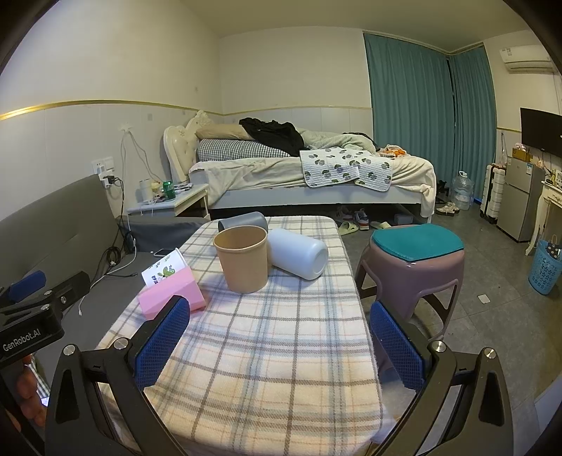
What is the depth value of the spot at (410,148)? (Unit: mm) 2651 millimetres
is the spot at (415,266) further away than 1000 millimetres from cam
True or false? false
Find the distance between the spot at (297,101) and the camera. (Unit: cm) 252.9 centimetres
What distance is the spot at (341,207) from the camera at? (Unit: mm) 1769 millimetres
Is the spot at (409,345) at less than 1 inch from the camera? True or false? false
